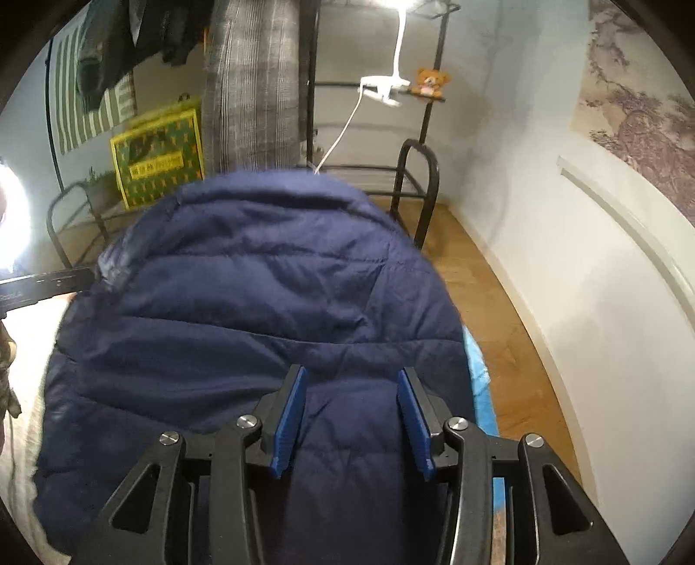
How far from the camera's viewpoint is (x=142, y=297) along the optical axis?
12.5 centimetres

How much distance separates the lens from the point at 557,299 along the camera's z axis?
24.93 inches

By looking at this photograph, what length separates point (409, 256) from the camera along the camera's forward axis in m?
0.172

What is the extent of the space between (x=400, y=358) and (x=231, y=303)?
0.295ft

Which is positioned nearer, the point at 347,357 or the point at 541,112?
the point at 347,357

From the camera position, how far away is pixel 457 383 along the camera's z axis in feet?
0.395

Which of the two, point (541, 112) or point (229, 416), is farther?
point (541, 112)

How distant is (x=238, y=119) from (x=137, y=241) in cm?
44.9

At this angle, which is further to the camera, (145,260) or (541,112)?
(541,112)

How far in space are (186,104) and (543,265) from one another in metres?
1.256

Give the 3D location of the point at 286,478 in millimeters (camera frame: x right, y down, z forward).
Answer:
(-24, 67, 82)

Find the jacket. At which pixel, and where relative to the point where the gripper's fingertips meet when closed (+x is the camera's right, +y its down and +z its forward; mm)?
[261, 283], offset (-51, -45, 12)

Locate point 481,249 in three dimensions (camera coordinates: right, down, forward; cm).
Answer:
(57.1, -21.7, 106.9)

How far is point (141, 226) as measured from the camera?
0.167 m

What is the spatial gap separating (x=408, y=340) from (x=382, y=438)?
5.3 centimetres

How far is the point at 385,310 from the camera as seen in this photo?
0.465ft

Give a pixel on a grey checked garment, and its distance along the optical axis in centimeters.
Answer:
(252, 87), 40.9 centimeters

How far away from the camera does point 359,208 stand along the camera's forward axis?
19.9 centimetres

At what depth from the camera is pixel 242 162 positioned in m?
0.512

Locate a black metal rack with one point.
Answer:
(417, 196)

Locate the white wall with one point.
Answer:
(565,261)
